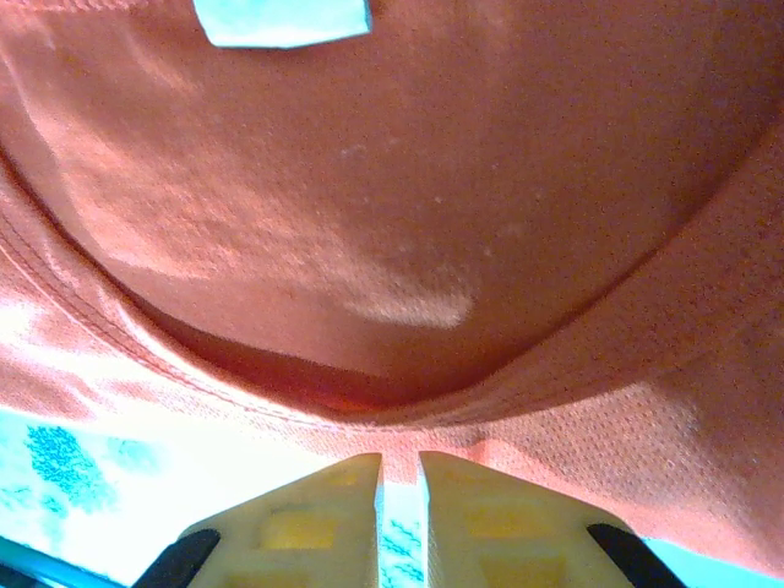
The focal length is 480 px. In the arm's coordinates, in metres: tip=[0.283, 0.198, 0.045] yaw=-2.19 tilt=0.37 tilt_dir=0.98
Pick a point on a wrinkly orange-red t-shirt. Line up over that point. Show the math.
Wrinkly orange-red t-shirt: at (496, 217)
Where the gripper would land: (425, 424)
Gap right in the image ≈ 0.011 m
Gap up in the image ≈ 0.047 m
Image right, in the arm's axes = (cos(yaw), sin(yaw)) = (cos(-2.19), sin(-2.19)) = (-0.580, -0.814)
Image up, in the arm's axes = (-sin(yaw), cos(yaw)) = (0.814, -0.580)
Move = gap right * image right + gap up * image up = 0.011 * (-0.580, -0.814) + 0.047 * (0.814, -0.580) = (0.032, -0.036) m
New position = tip + move = (0.283, 0.198) + (0.032, -0.036) = (0.315, 0.162) m
Distance to move = sqrt(0.032^2 + (-0.036)^2) = 0.048 m
Lined up to begin with (within 0.02 m)? 0.048 >= 0.02, so no
